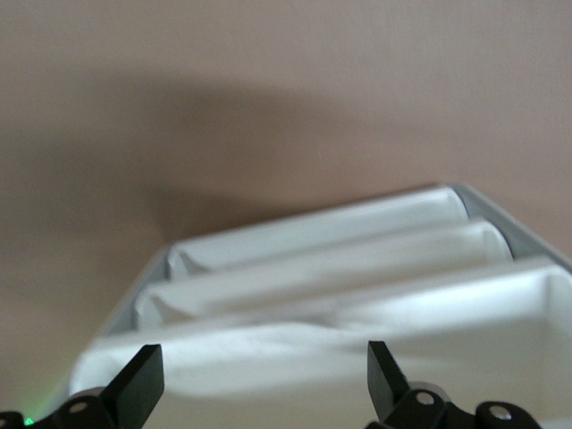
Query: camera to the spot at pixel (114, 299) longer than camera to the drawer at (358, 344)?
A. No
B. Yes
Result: B
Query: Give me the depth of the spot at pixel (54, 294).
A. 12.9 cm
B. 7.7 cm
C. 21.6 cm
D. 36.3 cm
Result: D
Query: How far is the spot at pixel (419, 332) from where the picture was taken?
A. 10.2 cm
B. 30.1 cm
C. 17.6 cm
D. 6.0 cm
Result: C
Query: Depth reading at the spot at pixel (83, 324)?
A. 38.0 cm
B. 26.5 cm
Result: A
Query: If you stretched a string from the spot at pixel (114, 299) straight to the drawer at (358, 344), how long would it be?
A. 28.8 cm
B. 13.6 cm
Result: A
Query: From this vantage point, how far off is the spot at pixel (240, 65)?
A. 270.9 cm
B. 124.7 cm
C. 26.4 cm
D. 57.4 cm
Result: C
